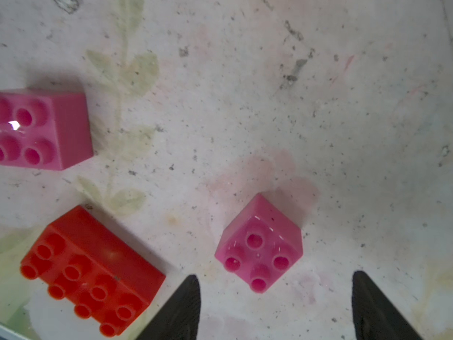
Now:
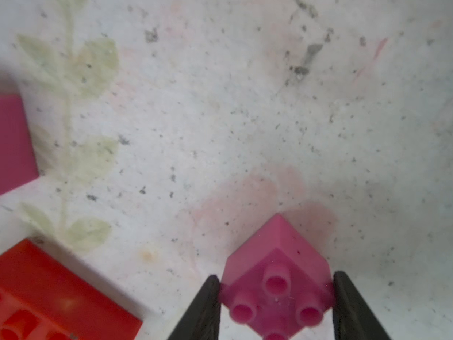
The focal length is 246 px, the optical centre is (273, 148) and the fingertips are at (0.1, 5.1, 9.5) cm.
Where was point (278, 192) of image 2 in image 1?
[274, 170]
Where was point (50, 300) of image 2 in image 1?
[99, 250]
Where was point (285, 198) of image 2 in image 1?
[280, 175]
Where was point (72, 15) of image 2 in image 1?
[127, 36]
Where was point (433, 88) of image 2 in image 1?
[388, 92]
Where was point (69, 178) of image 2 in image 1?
[116, 157]
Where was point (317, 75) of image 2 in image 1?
[303, 81]
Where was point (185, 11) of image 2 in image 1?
[208, 35]
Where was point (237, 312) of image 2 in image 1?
[228, 263]
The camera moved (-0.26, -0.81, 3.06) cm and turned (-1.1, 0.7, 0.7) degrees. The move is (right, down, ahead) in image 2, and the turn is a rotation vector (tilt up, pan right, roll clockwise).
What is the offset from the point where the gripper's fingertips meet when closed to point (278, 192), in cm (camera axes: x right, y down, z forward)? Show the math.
Same point in image 1: (274, 170)
Lens distortion: small
With the camera's turn undone = (274, 170) rotated by (1.1, -0.7, -0.7) degrees = (271, 165)
Shift in y = 165 - 192 = -27 px
Pixels from centre = 165 - 148 = 17 px
Depth = (focal length · move down - pixels from centre · move ahead) / shift = (246 · (-0.81) - 17 · 3.06) / (-27) = (-199.26 - 52.02) / (-27) = -251.28 / (-27) = 9.3 cm
Right of the camera ≈ 0.2 cm
Down from the camera ≈ 1.5 cm
From the fingertips = (right, down, depth) - fingertips = (0.2, 1.5, 9.3) - (0.1, 5.1, 9.5) = (0.1, -3.6, -0.2) cm
Between the fingers? no
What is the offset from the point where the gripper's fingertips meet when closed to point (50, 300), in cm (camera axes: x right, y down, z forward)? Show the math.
Same point in image 1: (99, 250)
Lens distortion: small
With the camera's turn undone = (99, 250) rotated by (1.1, -0.7, -0.7) degrees = (97, 247)
Shift in y = 247 - 300 = -53 px
Pixels from centre = 247 - 148 = 99 px
Depth = (focal length · move down - pixels from centre · move ahead) / shift = (246 · (-0.81) - 99 · 3.06) / (-53) = (-199.26 - 302.94) / (-53) = -502.2 / (-53) = 9.5 cm
Right of the camera ≈ -8.6 cm
Down from the camera ≈ 5.5 cm
From the fingertips = (right, down, depth) - fingertips = (-8.6, 5.5, 9.5) - (0.1, 5.1, 9.5) = (-8.7, 0.4, 0.0) cm
Between the fingers? no
